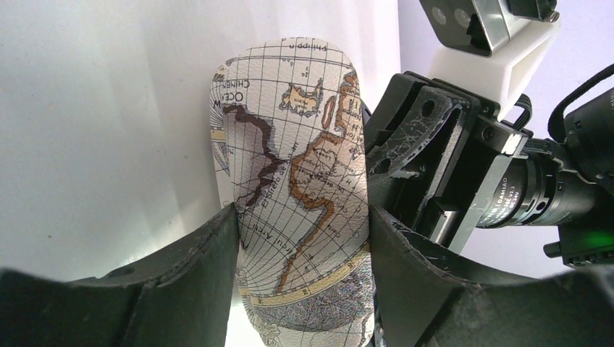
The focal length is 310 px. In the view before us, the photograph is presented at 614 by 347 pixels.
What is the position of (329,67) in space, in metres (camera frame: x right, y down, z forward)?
(0.008, -0.043, 0.122)

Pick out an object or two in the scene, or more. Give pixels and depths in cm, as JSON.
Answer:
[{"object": "case", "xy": [289, 131], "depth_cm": 12.4}]

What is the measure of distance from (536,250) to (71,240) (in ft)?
2.81

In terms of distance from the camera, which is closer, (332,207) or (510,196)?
(332,207)

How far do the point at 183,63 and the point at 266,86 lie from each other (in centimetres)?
6.0

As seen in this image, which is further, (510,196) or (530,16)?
(510,196)

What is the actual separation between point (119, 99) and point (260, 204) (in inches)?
2.81

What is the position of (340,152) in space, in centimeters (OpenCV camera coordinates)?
(1.2, -0.9, 12.6)

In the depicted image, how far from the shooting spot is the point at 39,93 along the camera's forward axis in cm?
10.2

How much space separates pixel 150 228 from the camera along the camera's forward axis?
0.14 m

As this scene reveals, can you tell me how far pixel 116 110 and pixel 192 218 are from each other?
63 mm

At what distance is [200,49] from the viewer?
0.16 m

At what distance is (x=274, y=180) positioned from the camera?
0.420ft

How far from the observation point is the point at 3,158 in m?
0.09

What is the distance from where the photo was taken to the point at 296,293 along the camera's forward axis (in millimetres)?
139

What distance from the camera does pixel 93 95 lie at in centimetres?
11.7

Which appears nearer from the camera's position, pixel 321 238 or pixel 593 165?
pixel 321 238

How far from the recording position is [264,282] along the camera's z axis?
0.458ft
